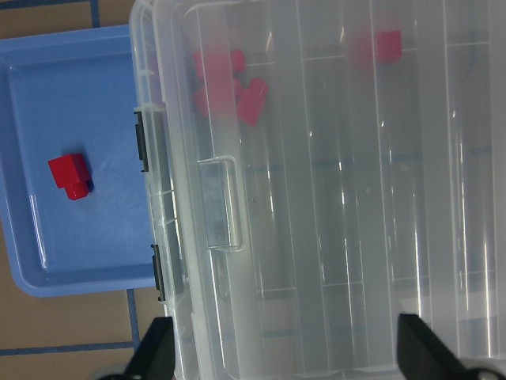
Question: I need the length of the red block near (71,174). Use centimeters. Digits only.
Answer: 6

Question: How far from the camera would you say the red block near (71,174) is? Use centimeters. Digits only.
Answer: 46

